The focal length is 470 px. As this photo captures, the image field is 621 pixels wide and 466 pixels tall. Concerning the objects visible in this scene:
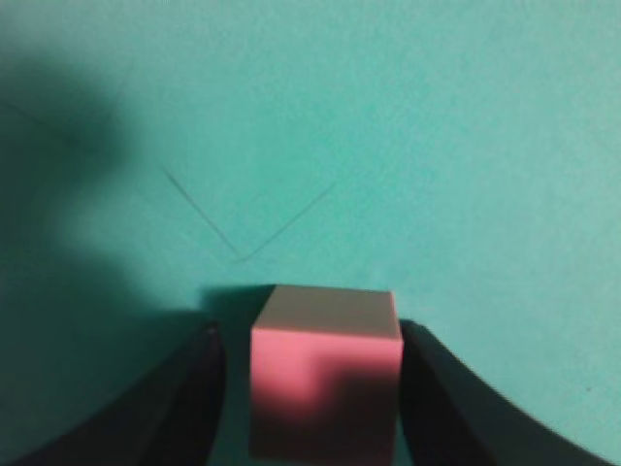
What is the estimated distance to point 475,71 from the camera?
4.49 inches

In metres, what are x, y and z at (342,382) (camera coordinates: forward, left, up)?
(0.093, -0.006, -0.032)

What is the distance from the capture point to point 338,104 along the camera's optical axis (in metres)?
0.119

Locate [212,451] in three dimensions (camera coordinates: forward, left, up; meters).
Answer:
(0.136, 0.028, -0.067)

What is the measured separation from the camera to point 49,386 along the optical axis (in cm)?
13.9

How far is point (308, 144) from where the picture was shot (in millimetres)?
121

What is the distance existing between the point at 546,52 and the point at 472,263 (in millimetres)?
53

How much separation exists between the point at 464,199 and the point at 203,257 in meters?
0.069

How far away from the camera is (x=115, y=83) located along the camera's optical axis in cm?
12.2

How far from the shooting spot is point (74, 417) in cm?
14.0

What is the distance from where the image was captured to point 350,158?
0.121 meters

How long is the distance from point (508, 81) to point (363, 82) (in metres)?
0.034

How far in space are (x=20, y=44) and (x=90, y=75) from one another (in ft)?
0.066

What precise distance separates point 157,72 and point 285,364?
79mm

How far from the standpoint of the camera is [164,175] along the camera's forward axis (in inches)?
4.89

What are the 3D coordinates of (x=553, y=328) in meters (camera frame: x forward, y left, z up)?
(0.122, -0.061, -0.029)

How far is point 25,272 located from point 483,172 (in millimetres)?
125

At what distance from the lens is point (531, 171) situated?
0.116 meters
